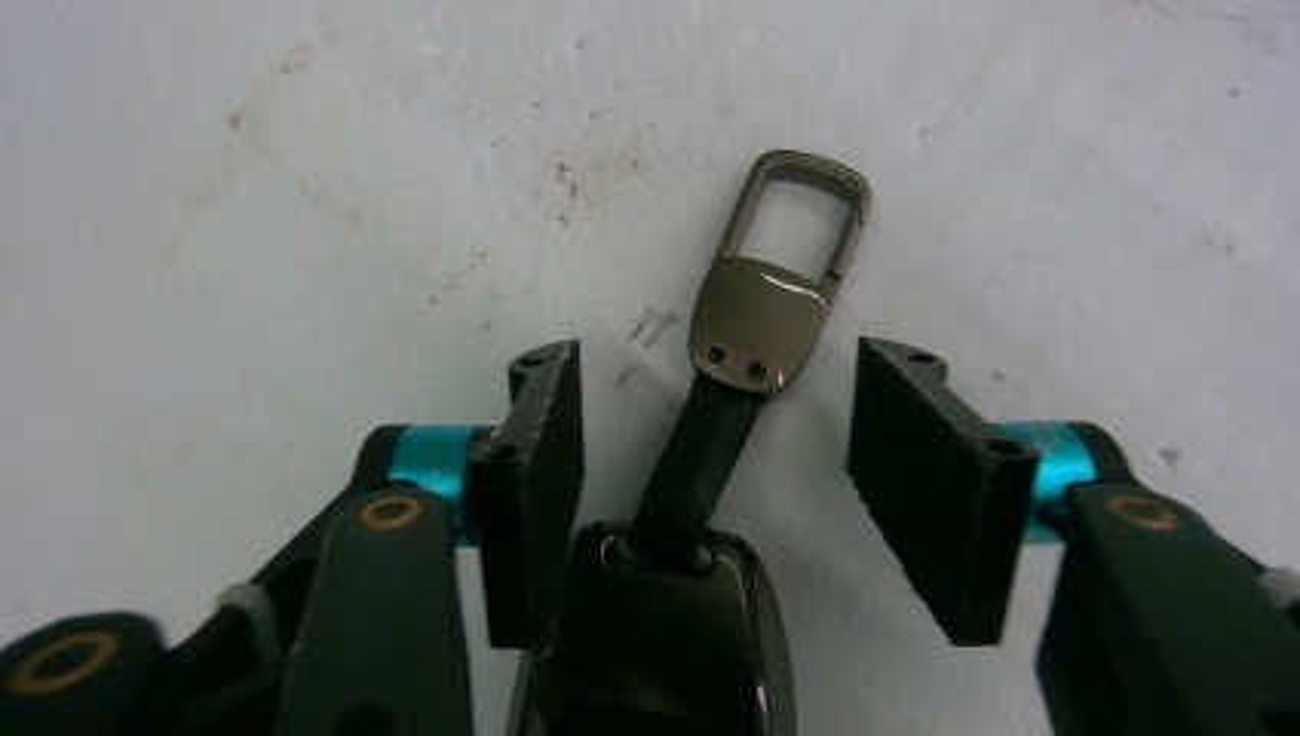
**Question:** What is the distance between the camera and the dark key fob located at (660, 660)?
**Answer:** approx. 8.9 cm

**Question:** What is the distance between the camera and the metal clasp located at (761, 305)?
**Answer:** approx. 10.6 cm

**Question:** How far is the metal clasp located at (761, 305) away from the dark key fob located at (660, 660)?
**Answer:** approx. 5.4 cm

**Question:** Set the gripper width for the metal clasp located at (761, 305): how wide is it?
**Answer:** approx. 2.0 cm

